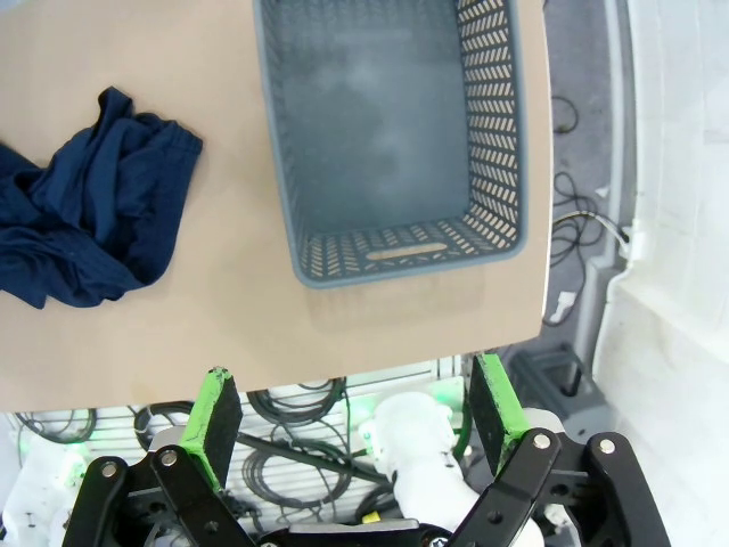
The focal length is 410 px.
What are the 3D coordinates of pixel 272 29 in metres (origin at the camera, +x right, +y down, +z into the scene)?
(-0.090, -0.247, 0.346)

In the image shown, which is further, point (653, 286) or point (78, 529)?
point (653, 286)

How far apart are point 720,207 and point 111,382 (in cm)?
166.6

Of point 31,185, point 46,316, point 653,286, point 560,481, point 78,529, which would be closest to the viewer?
point 78,529

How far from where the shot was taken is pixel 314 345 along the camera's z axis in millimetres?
537

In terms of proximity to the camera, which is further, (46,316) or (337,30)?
(46,316)

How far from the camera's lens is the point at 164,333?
1.631 feet

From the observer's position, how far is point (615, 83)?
4.307 ft

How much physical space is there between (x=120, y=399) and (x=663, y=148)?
1.77 m

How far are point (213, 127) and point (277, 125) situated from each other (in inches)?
5.26

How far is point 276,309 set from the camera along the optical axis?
0.51m

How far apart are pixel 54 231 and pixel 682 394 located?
1793mm

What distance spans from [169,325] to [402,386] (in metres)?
0.44

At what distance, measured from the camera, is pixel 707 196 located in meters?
1.05

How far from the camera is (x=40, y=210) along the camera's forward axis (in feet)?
1.23

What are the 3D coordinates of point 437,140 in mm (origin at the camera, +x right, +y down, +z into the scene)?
(83, -162, 452)

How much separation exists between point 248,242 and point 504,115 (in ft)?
1.01

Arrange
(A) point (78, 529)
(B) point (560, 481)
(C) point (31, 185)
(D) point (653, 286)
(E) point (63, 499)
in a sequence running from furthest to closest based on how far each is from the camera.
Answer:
(D) point (653, 286) → (E) point (63, 499) → (C) point (31, 185) → (B) point (560, 481) → (A) point (78, 529)

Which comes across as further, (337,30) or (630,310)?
(630,310)

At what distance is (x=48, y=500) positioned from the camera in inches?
23.14

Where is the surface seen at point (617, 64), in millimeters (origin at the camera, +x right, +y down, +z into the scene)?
(1007, -868, 1273)

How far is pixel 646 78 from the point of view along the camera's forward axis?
1199mm

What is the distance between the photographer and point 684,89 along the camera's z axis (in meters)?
1.02
